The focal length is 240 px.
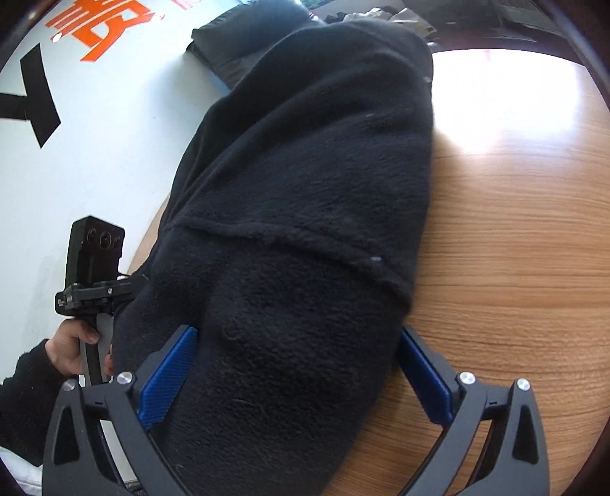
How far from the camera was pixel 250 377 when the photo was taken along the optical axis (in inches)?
3.01

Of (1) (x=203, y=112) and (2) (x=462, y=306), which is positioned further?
(1) (x=203, y=112)

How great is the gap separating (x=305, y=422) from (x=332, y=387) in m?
0.02

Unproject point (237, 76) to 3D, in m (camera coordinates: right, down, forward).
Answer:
(-0.224, -0.694, 0.666)

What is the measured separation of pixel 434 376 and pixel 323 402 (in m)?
0.04

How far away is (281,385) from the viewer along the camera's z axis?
0.242 feet

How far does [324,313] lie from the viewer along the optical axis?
0.08 m

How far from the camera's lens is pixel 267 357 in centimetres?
7.5

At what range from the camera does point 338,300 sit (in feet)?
0.26

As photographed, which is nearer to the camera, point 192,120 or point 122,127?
point 122,127

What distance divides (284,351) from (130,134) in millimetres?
899

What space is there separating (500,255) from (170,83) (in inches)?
42.18

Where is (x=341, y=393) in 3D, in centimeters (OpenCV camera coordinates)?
(1.6, 4.6, 7.3)

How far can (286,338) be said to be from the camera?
0.251 ft

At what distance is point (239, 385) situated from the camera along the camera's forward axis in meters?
0.08

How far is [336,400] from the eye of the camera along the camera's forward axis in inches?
2.87

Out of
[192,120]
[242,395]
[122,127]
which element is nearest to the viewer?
[242,395]
